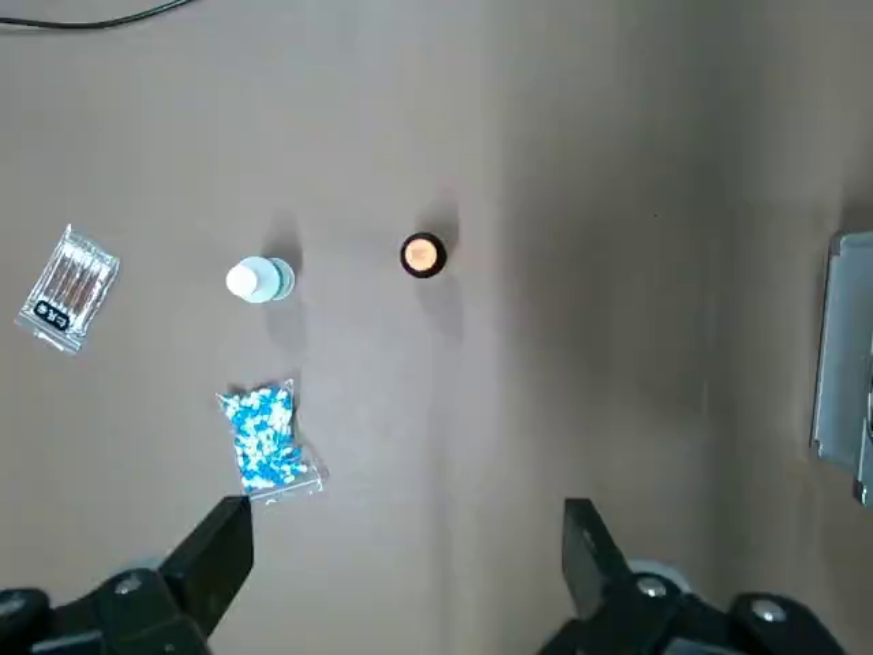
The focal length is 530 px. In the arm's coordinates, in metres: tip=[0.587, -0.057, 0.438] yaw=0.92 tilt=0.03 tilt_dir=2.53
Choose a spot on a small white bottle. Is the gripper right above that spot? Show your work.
Small white bottle: pixel (259, 280)
Where the gripper would land: (438, 343)
Gap right in the picture ~ -0.170 m
Gap up in the picture ~ 0.071 m
Picture right, in the arm's axes = (cos(yaw), sin(yaw)) = (cos(0.92), sin(0.92)) = (0.606, 0.796)
Picture up, in the arm's axes = (-sin(yaw), cos(yaw)) = (-0.796, 0.606)
Move = gap right * picture right + gap up * picture up = -0.170 * (0.606, 0.796) + 0.071 * (-0.796, 0.606) = (-0.160, -0.092) m
Target = tip + move = (0.587, -0.057) + (-0.160, -0.092) = (0.427, -0.149) m
Length of the move = sqrt((-0.160)**2 + (-0.092)**2) = 0.185 m
Lined up (within 0.02 m)? 0.185 >= 0.02, so no
